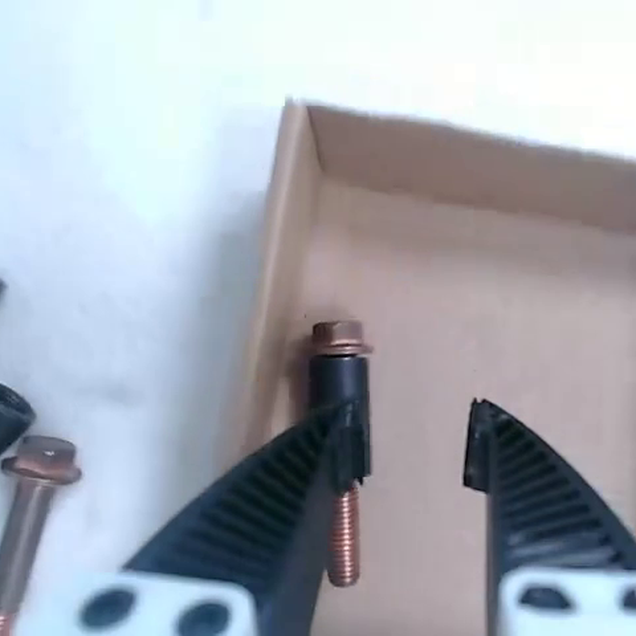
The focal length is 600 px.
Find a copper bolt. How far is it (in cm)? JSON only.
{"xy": [41, 464], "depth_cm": 16.4}
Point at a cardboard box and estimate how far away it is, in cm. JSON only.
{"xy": [624, 304], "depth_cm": 19.7}
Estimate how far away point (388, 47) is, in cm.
19.6
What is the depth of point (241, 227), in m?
0.187
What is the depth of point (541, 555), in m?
0.083
